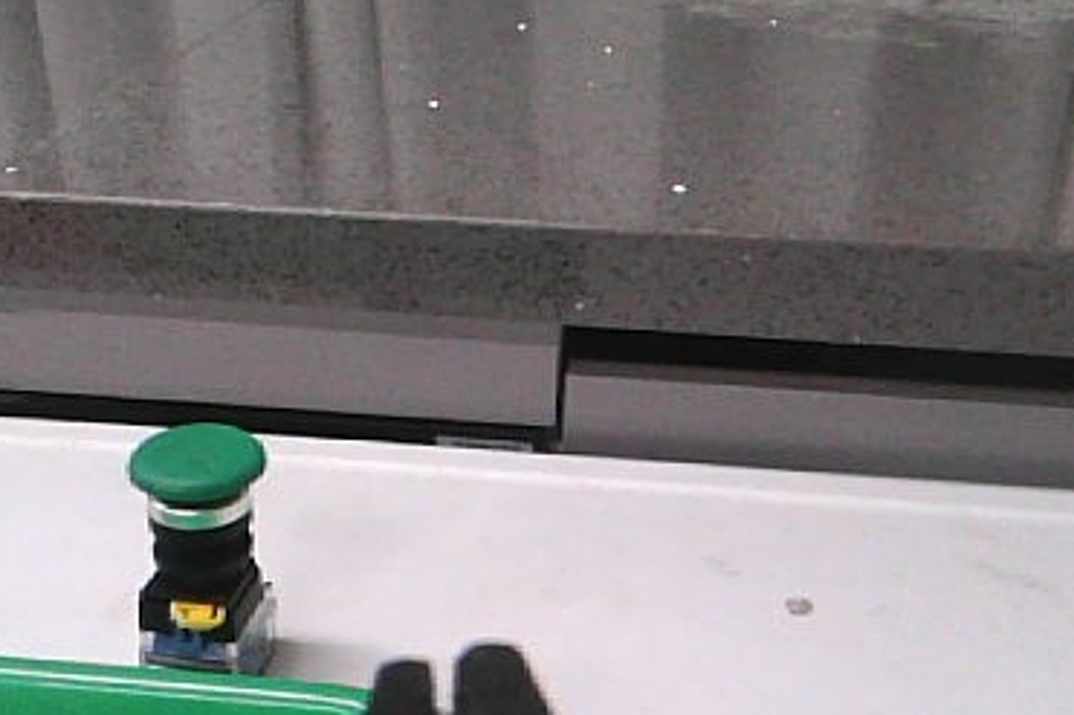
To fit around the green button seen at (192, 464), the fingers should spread 1.4 inches.
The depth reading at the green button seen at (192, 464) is 15.4 inches.
